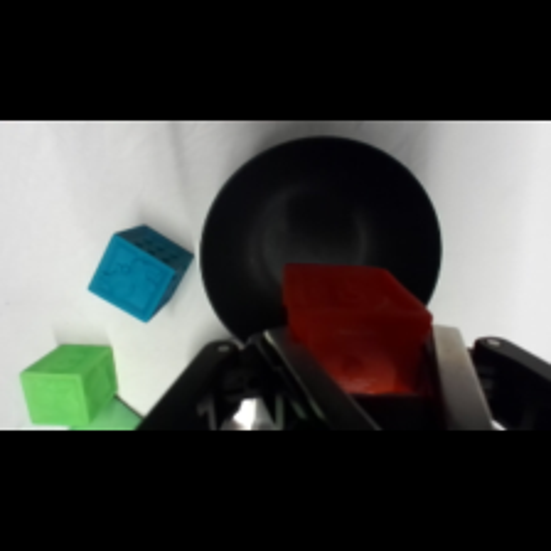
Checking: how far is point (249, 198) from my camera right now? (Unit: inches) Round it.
I'd estimate 9 inches.
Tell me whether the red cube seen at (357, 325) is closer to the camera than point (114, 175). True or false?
true
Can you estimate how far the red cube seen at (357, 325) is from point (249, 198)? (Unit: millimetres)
Around 165 millimetres.
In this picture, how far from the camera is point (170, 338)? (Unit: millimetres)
Roughly 307 millimetres from the viewpoint.
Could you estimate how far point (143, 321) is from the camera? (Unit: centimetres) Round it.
25 centimetres from the camera.
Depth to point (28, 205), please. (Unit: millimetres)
Approximately 280 millimetres.
